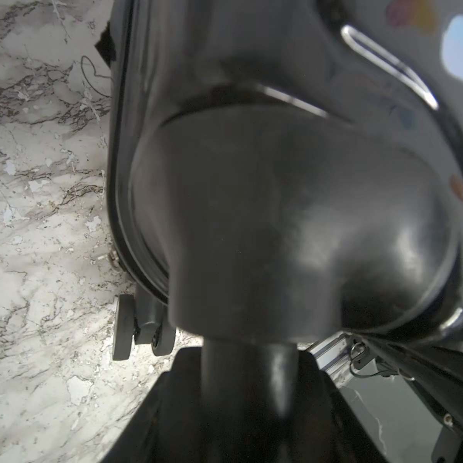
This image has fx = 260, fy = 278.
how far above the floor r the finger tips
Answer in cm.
23.2 centimeters

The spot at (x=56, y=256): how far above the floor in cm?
0.0 centimeters

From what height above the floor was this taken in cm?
31.4 centimeters

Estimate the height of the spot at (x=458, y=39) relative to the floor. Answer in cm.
27.7 centimeters

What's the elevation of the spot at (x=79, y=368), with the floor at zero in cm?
0.0 centimeters

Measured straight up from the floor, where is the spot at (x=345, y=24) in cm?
26.9 centimeters

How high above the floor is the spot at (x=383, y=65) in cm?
27.1 centimeters

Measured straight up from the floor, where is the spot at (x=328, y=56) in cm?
26.8 centimeters

